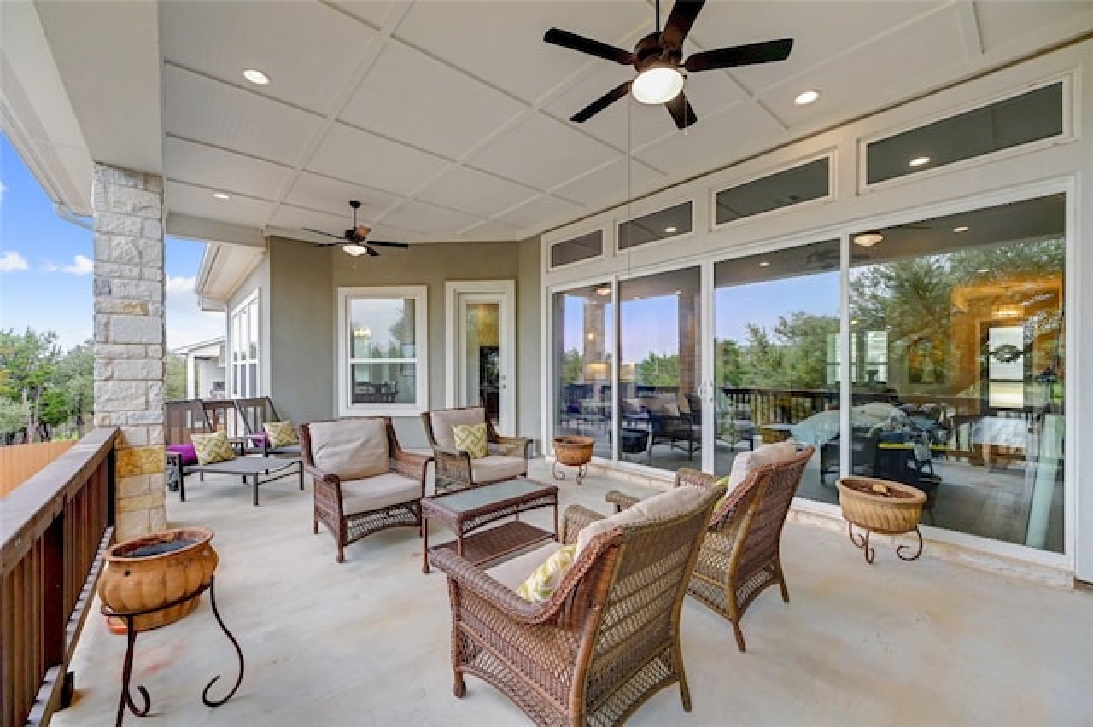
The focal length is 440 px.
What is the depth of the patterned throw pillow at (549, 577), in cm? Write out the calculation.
Edges: (522, 598), (575, 545)
True size: about 25.7 cm
Size in the image = sqrt((575 - 522)^2 + (598 - 545)^2) = 75 px
Depth = focal length * true size / size in the image = 440 * 25.7 / 75 = 150.8 cm
